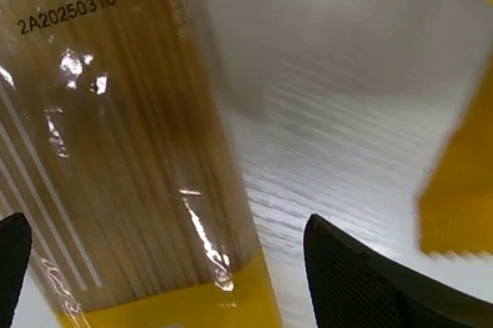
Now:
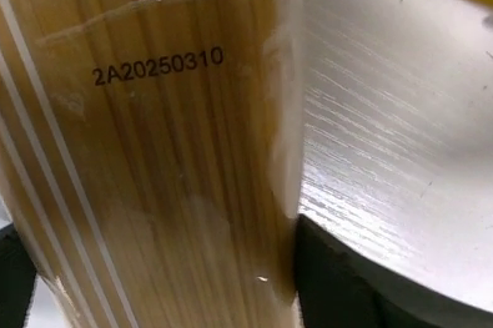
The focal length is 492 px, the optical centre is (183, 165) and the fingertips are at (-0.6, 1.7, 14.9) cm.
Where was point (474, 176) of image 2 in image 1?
[369, 111]
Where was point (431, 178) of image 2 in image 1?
[332, 116]
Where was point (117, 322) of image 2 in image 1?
[72, 258]
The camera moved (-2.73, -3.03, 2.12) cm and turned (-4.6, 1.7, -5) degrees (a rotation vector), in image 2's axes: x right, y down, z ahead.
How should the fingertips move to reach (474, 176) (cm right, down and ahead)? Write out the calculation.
Match in image 1: (369, 111)
Lens distortion: small
Corrected for the turn = (369, 111) rotated by (4.6, -1.7, 5) degrees = (360, 87)
Disparity in x = 360 - 474 = -114 px
Pixels from centre = 360 - 183 = 177 px
Depth = (focal length * move right - pixels from centre * move ahead) / disparity = (492 * (-2.73) - 177 * 2.12) / (-114) = (-1343.16 - 375.24) / (-114) = -1718.4 / (-114) = 15.1 cm
Right of the camera = (x - centre x) * depth / focal length = (474 - 183) * 15.1 / 492 = 8.9 cm
Down from the camera = (y - centre y) * depth / focal length = (176 - 165) * 15.1 / 492 = 0.3 cm
Offset = (right, down, depth) - fingertips = (8.9, 0.3, 15.1) - (-0.6, 1.7, 14.9) = (9.5, -1.4, 0.2) cm
Would closing now pinch that exact spot? no
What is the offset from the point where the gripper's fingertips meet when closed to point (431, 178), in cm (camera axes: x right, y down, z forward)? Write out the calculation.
Match in image 1: (332, 116)
Lens distortion: small
Corrected for the turn = (332, 116) rotated by (4.6, -1.7, 5) degrees = (323, 89)
Disparity in x = 323 - 431 = -108 px
Pixels from centre = 323 - 183 = 140 px
Depth = (focal length * move right - pixels from centre * move ahead) / disparity = (492 * (-2.73) - 140 * 2.12) / (-108) = (-1343.16 - 296.8) / (-108) = -1639.96 / (-108) = 15.2 cm
Right of the camera = (x - centre x) * depth / focal length = (431 - 183) * 15.2 / 492 = 7.7 cm
Down from the camera = (y - centre y) * depth / focal length = (178 - 165) * 15.2 / 492 = 0.4 cm
Offset = (right, down, depth) - fingertips = (7.7, 0.4, 15.2) - (-0.6, 1.7, 14.9) = (8.3, -1.3, 0.3) cm
Would closing now pinch that exact spot? no
